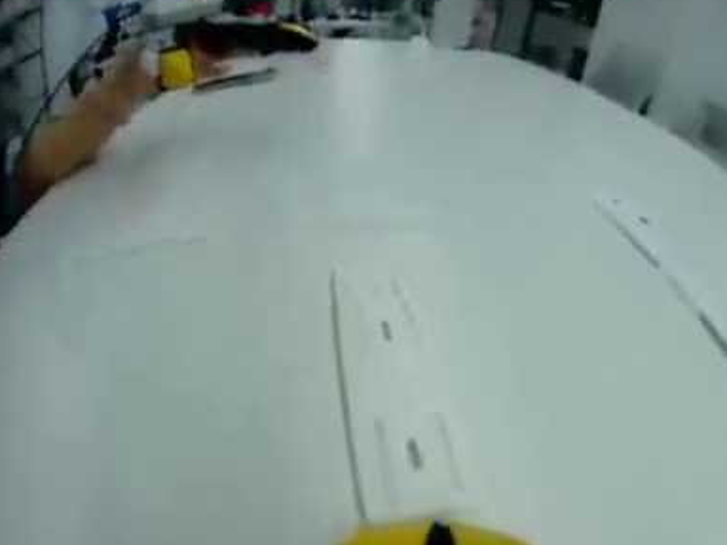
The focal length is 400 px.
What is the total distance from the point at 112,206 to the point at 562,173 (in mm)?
426

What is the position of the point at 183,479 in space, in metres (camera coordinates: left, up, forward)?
(0.069, -0.071, 0.121)

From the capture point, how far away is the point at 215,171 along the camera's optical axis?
0.330 meters

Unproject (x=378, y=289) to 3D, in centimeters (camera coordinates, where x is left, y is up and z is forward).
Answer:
(-0.8, -0.9, 20.5)

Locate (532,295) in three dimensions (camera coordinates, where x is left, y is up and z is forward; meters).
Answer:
(-0.093, -0.011, 0.206)

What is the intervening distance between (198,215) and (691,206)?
52.7cm

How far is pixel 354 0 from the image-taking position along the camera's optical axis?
185.28 inches

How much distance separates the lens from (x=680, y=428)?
133mm

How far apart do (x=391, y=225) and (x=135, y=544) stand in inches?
8.82

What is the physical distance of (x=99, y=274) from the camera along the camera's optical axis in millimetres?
218

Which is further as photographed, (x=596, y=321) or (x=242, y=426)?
(x=596, y=321)

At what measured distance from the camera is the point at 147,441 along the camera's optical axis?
0.435 ft

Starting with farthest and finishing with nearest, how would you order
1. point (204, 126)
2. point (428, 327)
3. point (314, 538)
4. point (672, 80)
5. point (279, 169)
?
point (672, 80)
point (204, 126)
point (279, 169)
point (428, 327)
point (314, 538)

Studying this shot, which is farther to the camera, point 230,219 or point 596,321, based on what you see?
point 230,219

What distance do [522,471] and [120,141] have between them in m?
0.567

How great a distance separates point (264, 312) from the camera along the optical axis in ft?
0.627

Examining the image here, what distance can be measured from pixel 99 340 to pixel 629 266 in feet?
1.097

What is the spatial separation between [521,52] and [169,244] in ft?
17.559

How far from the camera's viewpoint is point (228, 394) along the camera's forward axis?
0.153 meters

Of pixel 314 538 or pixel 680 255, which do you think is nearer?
pixel 314 538

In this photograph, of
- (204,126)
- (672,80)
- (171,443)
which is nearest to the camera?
(171,443)

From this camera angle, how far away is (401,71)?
81.1 centimetres

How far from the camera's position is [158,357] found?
0.547 ft
